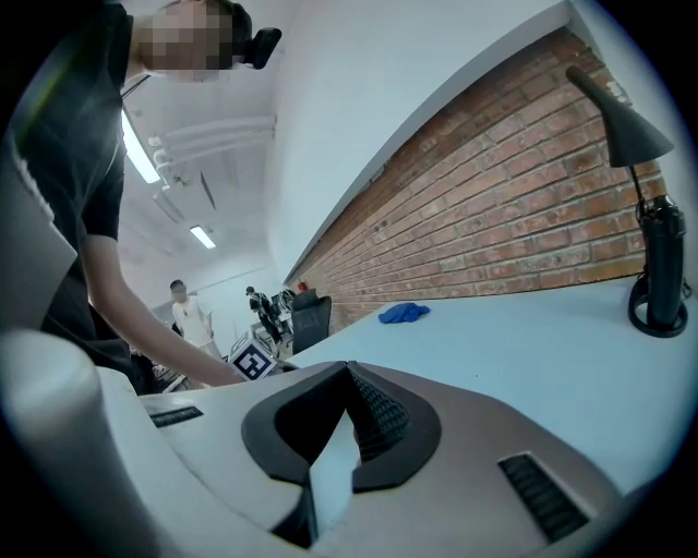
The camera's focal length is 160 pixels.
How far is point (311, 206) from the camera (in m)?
1.197
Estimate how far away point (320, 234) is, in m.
1.397
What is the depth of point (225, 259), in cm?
400.4
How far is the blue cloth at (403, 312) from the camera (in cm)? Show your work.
Physical size ≈ 19.9 cm
Edges: (380, 314), (428, 311)
Size in pixels = √((428 − 380)² + (314 − 311)²) = 48 px
Depth = focal length × physical size / size in pixels = 160 × 19.9 / 48 = 66.3 cm
